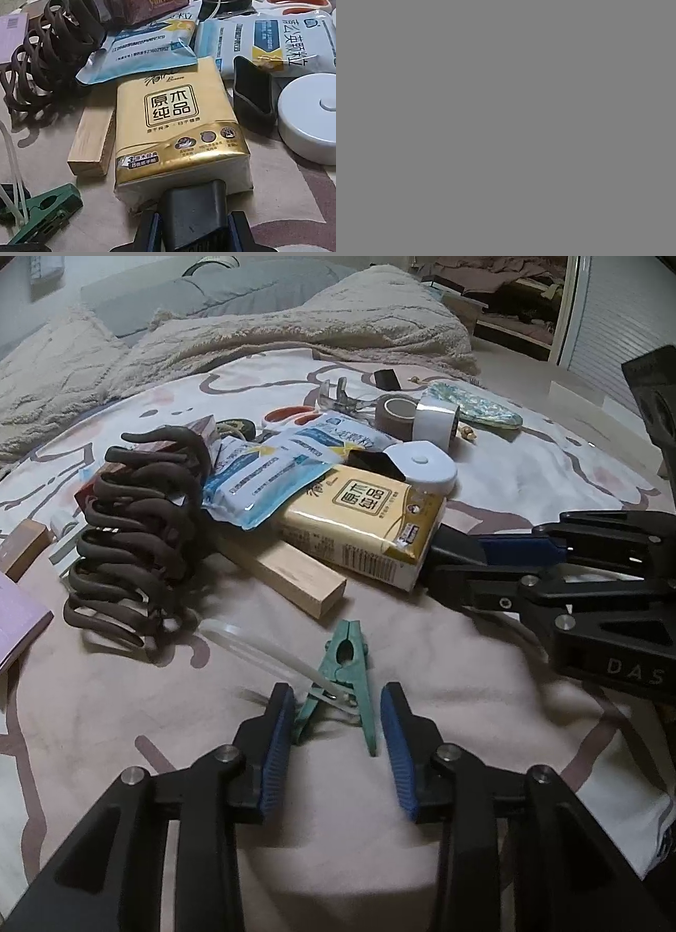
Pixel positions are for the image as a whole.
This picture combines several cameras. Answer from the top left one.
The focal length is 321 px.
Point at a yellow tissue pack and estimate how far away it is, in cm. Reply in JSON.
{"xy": [176, 126], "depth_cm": 12.7}
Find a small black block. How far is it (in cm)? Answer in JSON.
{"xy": [194, 224], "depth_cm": 10.5}
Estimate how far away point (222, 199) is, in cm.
11.2
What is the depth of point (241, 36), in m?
0.184
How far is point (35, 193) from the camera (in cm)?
14.5
